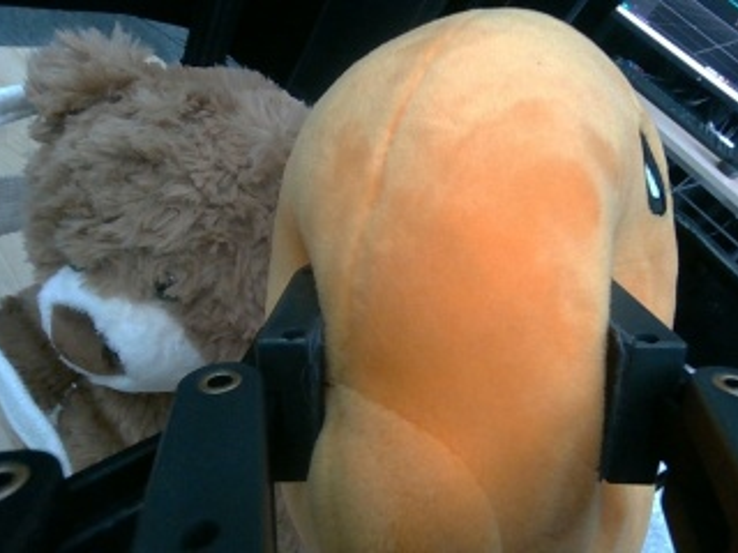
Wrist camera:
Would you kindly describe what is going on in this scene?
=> A smooth orange plush sits between the two black jaws of a gripper. Beside it on the left is a fluffy brown teddy bear with a pale muzzle. The background is mostly dark, with part of what looks like a lit screen at the upper right.
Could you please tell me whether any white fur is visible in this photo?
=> Yes, there is.
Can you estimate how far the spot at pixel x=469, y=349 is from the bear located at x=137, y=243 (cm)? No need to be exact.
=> 12
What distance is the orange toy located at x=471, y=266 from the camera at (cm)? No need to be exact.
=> 8
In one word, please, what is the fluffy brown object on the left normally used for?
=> Cuddling
